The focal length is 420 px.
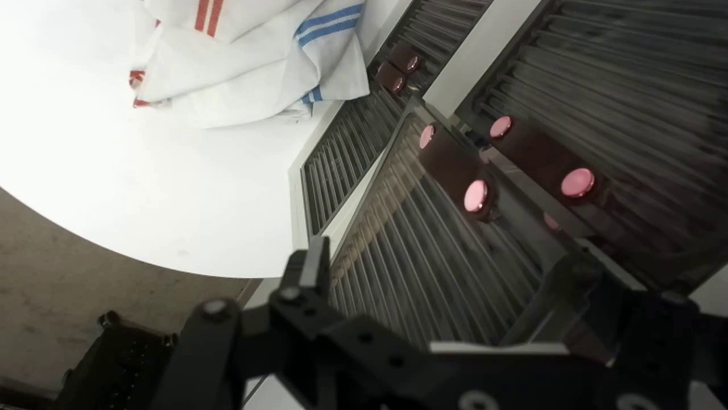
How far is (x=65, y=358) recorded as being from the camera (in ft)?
5.761

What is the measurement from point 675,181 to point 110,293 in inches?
72.92

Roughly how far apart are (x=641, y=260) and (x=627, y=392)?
0.339 ft

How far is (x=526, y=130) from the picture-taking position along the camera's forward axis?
0.231 metres

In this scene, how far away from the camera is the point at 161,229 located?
666 mm

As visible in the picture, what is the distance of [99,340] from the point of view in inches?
63.17

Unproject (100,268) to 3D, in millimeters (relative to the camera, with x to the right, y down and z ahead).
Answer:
(-971, 234, 1544)

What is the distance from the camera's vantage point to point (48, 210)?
0.619m

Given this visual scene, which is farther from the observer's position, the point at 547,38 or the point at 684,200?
the point at 547,38

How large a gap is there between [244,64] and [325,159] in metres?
0.147

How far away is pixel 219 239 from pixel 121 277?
1.135m

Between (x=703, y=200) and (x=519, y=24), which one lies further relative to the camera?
(x=519, y=24)

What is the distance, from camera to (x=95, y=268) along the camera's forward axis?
5.057 ft

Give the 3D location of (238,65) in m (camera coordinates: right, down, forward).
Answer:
(-0.150, -0.167, 0.498)

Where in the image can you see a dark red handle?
(453, 163)

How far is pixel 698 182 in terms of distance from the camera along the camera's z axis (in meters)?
0.156

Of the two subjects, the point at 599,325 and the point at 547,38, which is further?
the point at 547,38

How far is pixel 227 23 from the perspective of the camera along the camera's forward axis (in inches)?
18.48

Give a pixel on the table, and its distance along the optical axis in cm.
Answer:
[211, 200], 65.5 cm
